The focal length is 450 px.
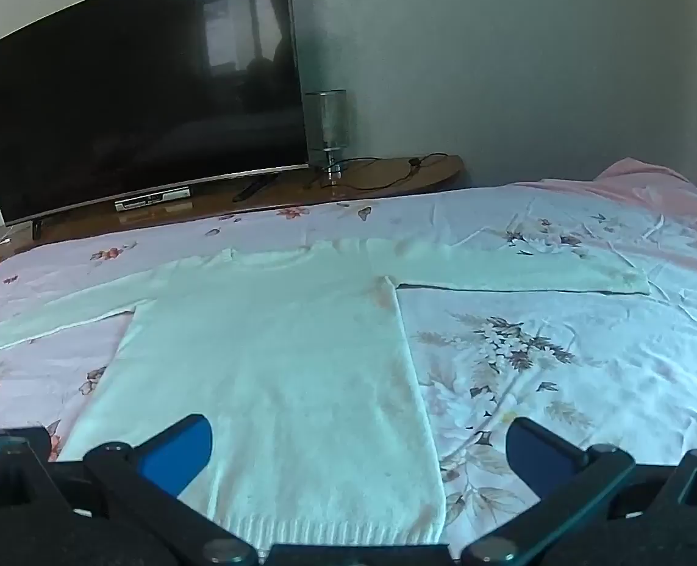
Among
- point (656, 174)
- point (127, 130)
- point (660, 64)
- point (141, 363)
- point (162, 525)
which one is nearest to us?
point (162, 525)

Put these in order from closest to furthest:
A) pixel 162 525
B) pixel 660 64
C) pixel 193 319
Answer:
1. pixel 162 525
2. pixel 193 319
3. pixel 660 64

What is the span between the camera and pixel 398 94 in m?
1.496

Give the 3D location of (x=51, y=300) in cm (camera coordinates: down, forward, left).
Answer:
(2.2, 68.8, 53.1)

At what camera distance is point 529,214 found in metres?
0.830

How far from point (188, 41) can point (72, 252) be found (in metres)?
0.713

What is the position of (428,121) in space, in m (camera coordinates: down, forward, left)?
(-0.581, 1.537, -0.280)

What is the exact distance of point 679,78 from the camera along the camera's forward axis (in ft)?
4.657

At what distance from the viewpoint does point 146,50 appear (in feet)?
3.770

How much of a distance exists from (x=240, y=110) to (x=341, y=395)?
1090mm

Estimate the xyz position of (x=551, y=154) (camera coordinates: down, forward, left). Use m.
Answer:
(-0.508, 1.588, -0.778)

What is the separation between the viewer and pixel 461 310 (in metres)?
0.562

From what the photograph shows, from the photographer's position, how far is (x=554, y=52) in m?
1.419

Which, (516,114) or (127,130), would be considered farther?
(516,114)

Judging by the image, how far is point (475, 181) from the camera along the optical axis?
5.354 ft

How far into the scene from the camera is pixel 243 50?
3.861 feet

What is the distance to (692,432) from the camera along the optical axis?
12.83 inches

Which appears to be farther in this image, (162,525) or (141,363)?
(141,363)

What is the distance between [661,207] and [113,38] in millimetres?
1541

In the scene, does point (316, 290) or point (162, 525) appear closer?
point (162, 525)

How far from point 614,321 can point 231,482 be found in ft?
1.569

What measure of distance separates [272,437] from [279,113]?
3.621ft

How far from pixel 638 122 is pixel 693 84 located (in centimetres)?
38.3
